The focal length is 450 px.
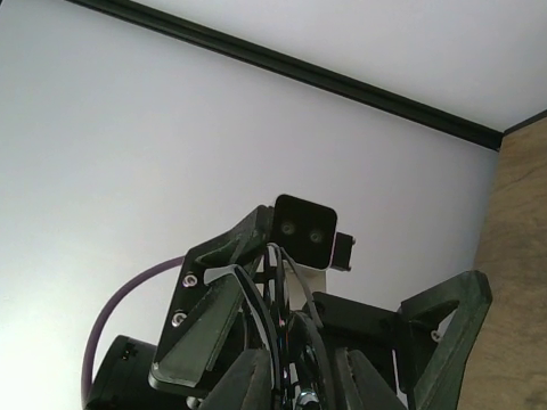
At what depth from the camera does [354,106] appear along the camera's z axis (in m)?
0.858

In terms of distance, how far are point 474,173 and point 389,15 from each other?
39.3cm

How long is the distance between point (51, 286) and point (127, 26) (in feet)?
1.594

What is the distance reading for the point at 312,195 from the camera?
2.722ft

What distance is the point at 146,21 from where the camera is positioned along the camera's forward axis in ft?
2.678

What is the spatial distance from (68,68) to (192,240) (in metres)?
0.382

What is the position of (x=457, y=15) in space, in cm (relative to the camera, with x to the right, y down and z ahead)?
(24.4, -25.2, 57.9)

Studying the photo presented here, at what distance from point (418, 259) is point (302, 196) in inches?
9.90

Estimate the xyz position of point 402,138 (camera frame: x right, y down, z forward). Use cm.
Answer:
(25.3, -13.0, 85.9)

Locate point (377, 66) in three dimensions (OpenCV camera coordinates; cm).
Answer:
(18.2, -24.0, 76.7)

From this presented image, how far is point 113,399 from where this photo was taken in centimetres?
25.3

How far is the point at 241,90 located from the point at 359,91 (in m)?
0.223

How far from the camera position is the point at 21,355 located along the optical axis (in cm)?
76.3

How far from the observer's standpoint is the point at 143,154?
81.5 cm

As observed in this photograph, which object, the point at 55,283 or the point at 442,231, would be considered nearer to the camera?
the point at 55,283

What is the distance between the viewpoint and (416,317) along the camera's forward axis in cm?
22.5

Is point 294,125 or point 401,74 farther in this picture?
point 294,125

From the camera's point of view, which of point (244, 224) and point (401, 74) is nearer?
point (244, 224)

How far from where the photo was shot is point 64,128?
0.810m

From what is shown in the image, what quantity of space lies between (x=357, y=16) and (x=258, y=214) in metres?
0.569

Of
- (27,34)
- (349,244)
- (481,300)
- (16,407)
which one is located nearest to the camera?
(481,300)

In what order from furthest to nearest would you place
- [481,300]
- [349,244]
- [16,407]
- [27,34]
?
1. [27,34]
2. [16,407]
3. [349,244]
4. [481,300]

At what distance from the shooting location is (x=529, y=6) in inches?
20.62
